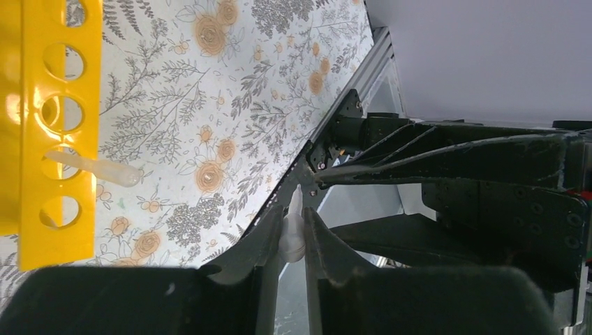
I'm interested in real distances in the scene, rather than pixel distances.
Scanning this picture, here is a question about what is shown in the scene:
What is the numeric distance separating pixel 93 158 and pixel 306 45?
388 mm

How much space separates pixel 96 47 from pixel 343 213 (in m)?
0.564

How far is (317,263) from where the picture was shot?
0.252 ft

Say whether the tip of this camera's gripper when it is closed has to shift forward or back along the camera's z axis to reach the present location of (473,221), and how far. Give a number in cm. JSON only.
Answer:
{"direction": "forward", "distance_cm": 2.7}

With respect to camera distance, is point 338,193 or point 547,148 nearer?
point 547,148

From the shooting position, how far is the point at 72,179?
0.640 feet

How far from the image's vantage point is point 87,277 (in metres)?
0.032

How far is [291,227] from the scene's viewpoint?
12.5cm

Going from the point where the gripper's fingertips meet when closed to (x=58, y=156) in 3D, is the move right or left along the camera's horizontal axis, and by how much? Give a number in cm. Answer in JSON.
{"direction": "left", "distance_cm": 14.8}

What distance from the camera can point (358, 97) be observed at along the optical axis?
633mm

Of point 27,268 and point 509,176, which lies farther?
point 27,268

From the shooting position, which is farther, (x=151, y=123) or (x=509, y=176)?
(x=151, y=123)

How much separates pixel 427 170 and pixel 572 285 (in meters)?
0.077

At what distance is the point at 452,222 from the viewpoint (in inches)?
7.55

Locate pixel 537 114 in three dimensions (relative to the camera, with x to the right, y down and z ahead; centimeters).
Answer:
(56.5, -13.3, 69.8)

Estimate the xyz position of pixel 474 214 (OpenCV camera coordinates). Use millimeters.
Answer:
(104, 26, 175)

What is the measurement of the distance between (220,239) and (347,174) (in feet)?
0.964

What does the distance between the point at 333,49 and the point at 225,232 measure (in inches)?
14.95

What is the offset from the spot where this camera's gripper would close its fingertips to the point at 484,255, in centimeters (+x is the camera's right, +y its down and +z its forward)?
(9.9, 2.5, 0.5)

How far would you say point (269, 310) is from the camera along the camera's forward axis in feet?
0.274

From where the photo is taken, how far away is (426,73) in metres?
0.755

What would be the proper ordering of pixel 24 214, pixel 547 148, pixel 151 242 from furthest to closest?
pixel 151 242 → pixel 24 214 → pixel 547 148

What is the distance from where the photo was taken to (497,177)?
13.3 cm

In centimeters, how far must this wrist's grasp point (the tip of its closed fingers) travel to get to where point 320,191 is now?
44.1

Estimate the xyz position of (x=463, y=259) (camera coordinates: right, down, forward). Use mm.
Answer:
(86, 46, 154)

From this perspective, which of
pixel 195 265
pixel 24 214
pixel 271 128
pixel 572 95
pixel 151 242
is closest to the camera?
pixel 24 214

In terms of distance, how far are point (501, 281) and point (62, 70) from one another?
12.79 inches
